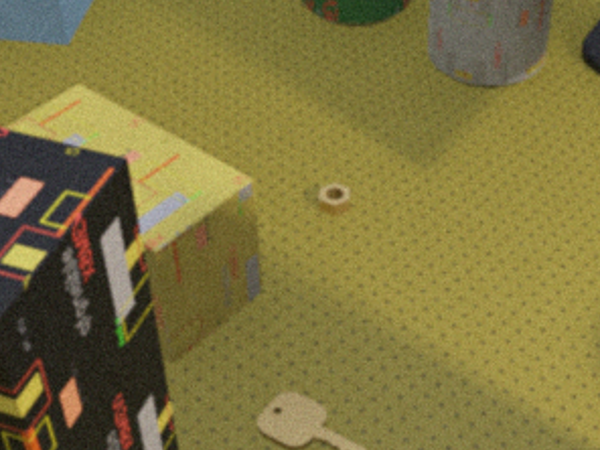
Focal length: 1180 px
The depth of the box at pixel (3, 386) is 12.5 inches.
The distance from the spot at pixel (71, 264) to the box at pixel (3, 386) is 1.5 inches.
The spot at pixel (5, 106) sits 28.3 inches from the camera.
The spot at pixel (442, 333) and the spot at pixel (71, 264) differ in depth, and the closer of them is the spot at pixel (71, 264).
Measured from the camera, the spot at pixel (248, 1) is 31.5 inches away.
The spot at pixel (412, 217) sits 25.0 inches from the camera.
